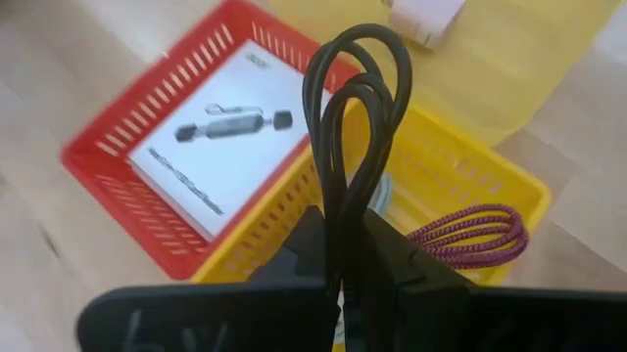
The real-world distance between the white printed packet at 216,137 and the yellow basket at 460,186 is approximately 16.2 centimetres.
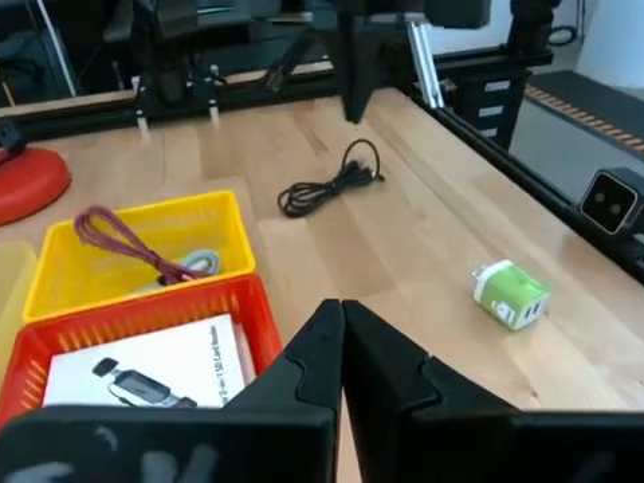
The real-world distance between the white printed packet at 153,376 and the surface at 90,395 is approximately 3.6 centimetres.
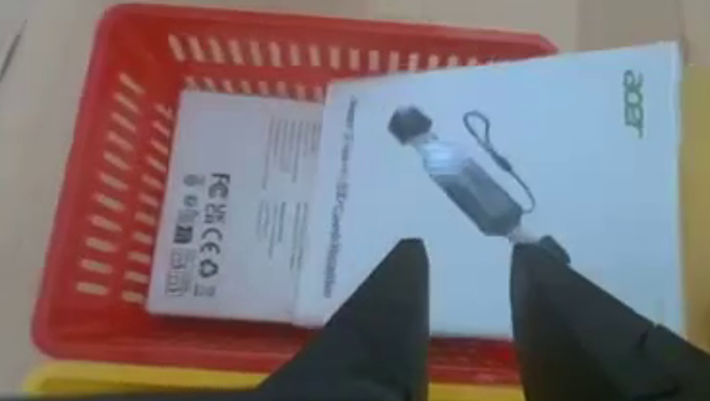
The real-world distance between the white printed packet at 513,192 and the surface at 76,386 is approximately 13.8 centimetres.
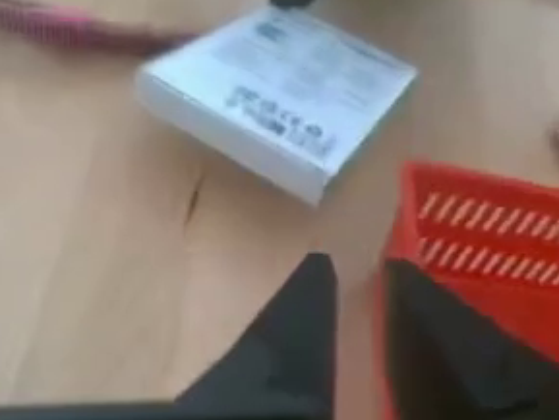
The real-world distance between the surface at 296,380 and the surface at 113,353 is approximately 16.0 centimetres.
